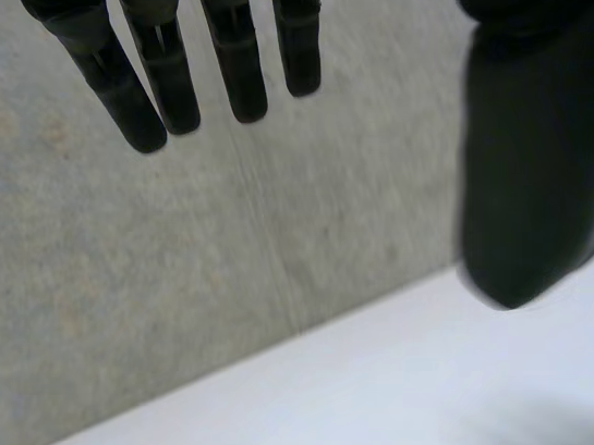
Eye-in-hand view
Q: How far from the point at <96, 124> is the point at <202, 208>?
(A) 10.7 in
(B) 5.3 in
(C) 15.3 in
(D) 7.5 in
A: (D)
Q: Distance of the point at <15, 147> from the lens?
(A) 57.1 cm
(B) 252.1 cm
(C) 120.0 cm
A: (A)
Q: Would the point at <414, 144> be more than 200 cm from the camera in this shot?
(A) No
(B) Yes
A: (A)
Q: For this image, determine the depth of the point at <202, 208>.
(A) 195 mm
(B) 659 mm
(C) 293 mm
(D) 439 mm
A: (B)
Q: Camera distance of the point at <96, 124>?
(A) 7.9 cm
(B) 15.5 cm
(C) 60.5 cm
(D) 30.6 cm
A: (C)
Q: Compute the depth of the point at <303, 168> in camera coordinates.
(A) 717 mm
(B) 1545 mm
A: (A)
